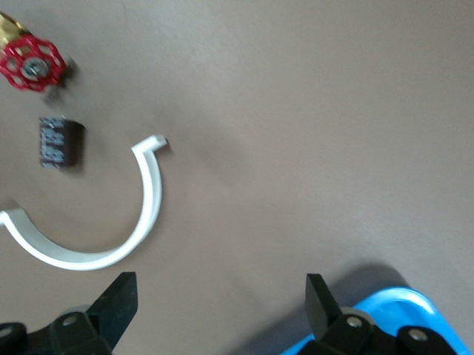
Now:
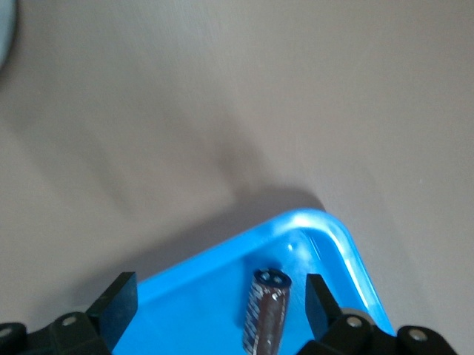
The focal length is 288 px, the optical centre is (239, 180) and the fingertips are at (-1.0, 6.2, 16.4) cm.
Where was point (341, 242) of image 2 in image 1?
[426, 309]
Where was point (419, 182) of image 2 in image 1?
out of view
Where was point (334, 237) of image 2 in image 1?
[419, 306]
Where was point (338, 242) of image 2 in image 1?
[424, 309]
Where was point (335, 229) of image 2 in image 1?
[420, 301]
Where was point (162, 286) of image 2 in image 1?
out of view
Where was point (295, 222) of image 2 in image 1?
[385, 297]
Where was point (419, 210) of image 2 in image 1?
out of view
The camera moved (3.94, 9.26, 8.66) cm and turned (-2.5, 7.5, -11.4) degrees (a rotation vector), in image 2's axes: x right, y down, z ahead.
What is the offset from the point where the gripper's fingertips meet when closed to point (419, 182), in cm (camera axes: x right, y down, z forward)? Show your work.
In image 1: out of view, so can't triangulate
Estimated depth ≈ 22.4 cm
Right of the camera ≈ 14.2 cm
Down from the camera ≈ 0.1 cm
From the fingertips = (right, down, depth) − fingertips = (14.2, 0.1, 22.4) − (-1.0, 6.2, 16.4) = (15.2, -6.1, 6.0) cm
Is that point where the fingertips would close? no
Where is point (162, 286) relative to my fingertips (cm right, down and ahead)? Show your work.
In image 1: out of view, so can't triangulate
Estimated depth ≈ 19.4 cm
Right of the camera = (x − centre x) × depth ÷ focal length = (162 − 239) × 19.4 ÷ 288 = -5.2 cm
Down from the camera = (y − centre y) × depth ÷ focal length = (286 − 180) × 19.4 ÷ 288 = 7.1 cm
From the fingertips = (right, down, depth) − fingertips = (-5.2, 7.1, 19.4) − (-1.0, 6.2, 16.4) = (-4.2, 0.9, 3.0) cm
Is that point where the fingertips would close? no
